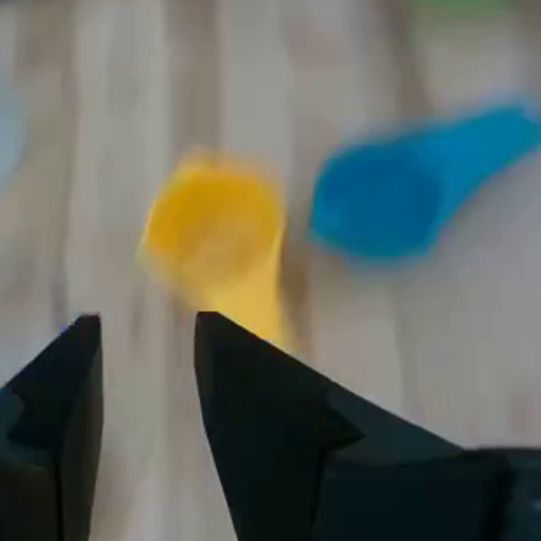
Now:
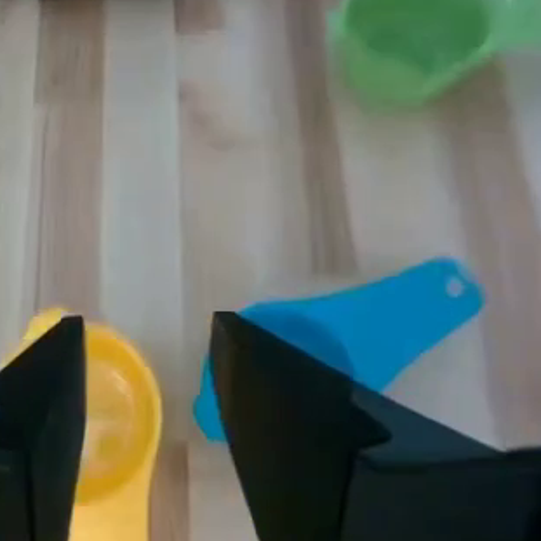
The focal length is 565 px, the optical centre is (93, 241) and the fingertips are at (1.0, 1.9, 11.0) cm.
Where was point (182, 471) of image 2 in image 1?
[301, 290]
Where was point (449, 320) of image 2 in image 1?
[518, 141]
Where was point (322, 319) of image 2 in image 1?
[410, 150]
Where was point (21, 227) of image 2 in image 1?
[158, 127]
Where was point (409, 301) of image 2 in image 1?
[484, 134]
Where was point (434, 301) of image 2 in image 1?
[506, 132]
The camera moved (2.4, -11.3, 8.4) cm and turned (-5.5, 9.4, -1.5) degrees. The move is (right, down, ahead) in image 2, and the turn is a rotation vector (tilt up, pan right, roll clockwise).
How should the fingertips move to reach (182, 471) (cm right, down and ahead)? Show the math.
Same point in image 1: (301, 290)
Lens distortion: small
Without the rotation = (301, 290) rotated by (5.5, -9.4, 1.5) degrees = (200, 239)
Shift in y = 239 - 471 = -232 px
Pixels from centre = 239 - 241 = -2 px
Depth = (focal length * move down - pixels from centre * move ahead) / shift = (565 * (-11.3) - (-2) * 8.4) / (-232) = (-6384.5 - (-16.8)) / (-232) = -6367.7 / (-232) = 27.4 cm
Right of the camera = (x - centre x) * depth / focal length = (182 - 93) * 27.4 / 565 = 4.3 cm
Down from the camera = (y - centre y) * depth / focal length = (471 - 241) * 27.4 / 565 = 11.2 cm
From the fingertips = (right, down, depth) - fingertips = (4.3, 11.2, 27.4) - (1.0, 1.9, 11.0) = (3.3, 9.3, 16.4) cm
If I closed now, would that point be between the fingertips? no
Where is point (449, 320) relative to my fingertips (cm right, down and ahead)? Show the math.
Same point in image 1: (518, 141)
Lens distortion: small
Without the rotation = (518, 141) rotated by (5.5, -9.4, 1.5) degrees = (397, 106)
Shift in y = 106 - 320 = -214 px
Pixels from centre = 106 - 241 = -135 px
Depth = (focal length * move down - pixels from centre * move ahead) / shift = (565 * (-11.3) - (-135) * 8.4) / (-214) = (-6384.5 - (-1134)) / (-214) = -5250.5 / (-214) = 24.5 cm
Right of the camera ~ 15.6 cm
Down from the camera ~ 3.5 cm
From the fingertips = (right, down, depth) - fingertips = (15.6, 3.5, 24.5) - (1.0, 1.9, 11.0) = (14.6, 1.6, 13.5) cm
If I closed now, would that point be between the fingertips? no
